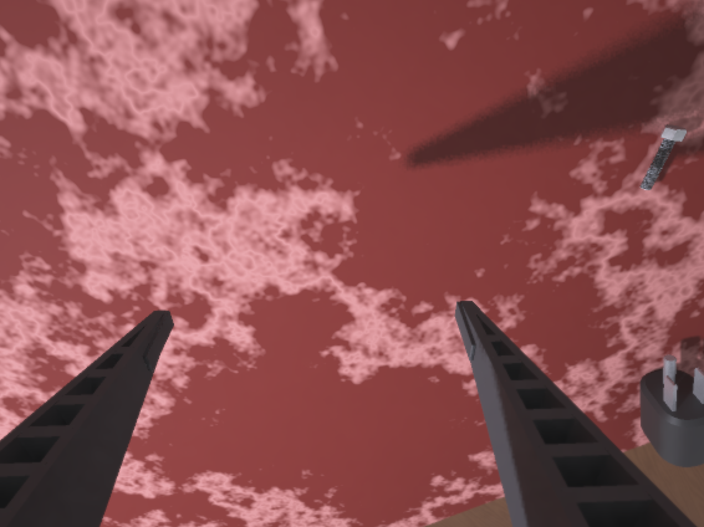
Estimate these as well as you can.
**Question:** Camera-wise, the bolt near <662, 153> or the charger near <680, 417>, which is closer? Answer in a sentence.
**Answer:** Looking at the bolt near <662, 153> and the charger near <680, 417>, what sits nearer the lens is the bolt.

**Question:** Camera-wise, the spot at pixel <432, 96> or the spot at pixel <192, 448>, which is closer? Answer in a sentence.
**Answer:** Looking at the spot at pixel <432, 96> and the spot at pixel <192, 448>, what sits nearer the lens is the spot at pixel <432, 96>.

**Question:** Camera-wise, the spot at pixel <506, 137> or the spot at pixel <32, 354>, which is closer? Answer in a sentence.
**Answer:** Looking at the spot at pixel <506, 137> and the spot at pixel <32, 354>, what sits nearer the lens is the spot at pixel <506, 137>.

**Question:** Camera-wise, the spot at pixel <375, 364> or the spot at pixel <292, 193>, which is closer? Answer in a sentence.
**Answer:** Looking at the spot at pixel <375, 364> and the spot at pixel <292, 193>, what sits nearer the lens is the spot at pixel <292, 193>.

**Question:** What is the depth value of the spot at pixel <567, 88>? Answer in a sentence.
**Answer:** The spot at pixel <567, 88> lies at roughly 5.5 in from the camera.

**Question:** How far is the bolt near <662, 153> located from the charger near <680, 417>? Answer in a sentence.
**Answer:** distance from the bolt near <662, 153> to the charger near <680, 417> is roughly 4.7 in

